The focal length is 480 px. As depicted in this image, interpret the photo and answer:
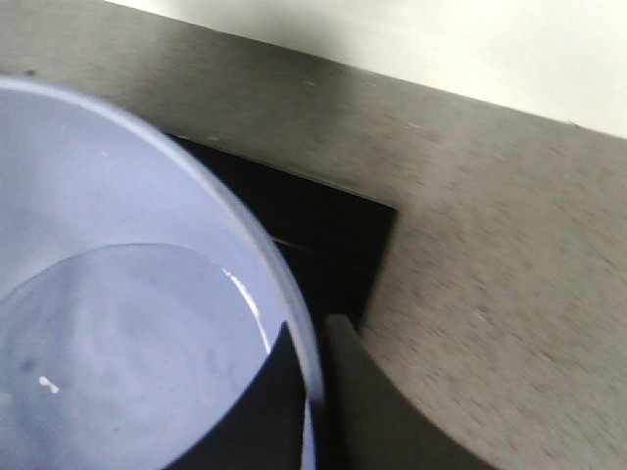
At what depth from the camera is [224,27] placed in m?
0.414

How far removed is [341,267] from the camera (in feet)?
1.118

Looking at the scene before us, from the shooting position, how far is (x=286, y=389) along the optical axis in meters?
0.082

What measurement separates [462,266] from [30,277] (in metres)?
0.268

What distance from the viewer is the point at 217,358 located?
0.149 m

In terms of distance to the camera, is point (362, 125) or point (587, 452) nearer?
point (587, 452)

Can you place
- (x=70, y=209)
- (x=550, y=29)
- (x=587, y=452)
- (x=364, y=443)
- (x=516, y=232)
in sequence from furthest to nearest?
(x=516, y=232) → (x=550, y=29) → (x=587, y=452) → (x=70, y=209) → (x=364, y=443)

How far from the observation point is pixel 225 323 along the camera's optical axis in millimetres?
150

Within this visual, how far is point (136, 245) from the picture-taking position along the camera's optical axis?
156 millimetres

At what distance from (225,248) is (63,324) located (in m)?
0.059

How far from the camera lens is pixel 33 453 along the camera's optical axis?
0.483 feet

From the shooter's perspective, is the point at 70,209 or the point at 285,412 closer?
the point at 285,412

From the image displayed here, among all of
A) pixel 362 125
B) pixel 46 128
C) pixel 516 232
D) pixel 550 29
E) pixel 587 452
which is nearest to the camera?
pixel 46 128

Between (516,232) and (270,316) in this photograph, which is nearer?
(270,316)

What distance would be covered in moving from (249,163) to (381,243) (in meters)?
0.120

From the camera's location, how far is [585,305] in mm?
323

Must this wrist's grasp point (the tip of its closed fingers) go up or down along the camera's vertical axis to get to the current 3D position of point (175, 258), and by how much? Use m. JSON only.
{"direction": "up", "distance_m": 0.021}

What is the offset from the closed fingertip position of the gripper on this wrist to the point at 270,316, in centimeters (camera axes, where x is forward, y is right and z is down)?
(2.7, -1.5, -0.4)

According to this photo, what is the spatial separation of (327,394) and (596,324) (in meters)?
0.288

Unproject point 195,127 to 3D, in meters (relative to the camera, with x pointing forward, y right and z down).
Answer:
(0.394, -0.100, -0.079)

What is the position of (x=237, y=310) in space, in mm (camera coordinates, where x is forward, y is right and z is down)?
(150, -25, 27)

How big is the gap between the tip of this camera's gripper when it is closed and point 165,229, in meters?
0.067

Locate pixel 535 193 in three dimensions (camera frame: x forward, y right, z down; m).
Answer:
(0.351, 0.159, -0.023)

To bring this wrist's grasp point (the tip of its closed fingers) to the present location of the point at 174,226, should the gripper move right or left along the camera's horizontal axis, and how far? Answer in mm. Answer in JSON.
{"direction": "left", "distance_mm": 45}

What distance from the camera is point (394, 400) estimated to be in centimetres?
7.8

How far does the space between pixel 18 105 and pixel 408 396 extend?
0.900ft

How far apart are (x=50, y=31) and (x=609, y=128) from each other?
480 millimetres
